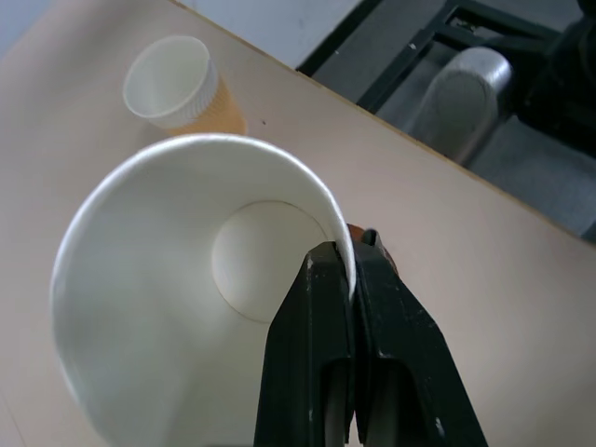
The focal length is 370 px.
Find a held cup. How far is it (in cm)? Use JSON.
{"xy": [186, 279], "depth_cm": 13.7}
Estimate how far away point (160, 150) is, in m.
0.074
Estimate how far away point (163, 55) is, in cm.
27.1
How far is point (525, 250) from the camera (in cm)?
24.2
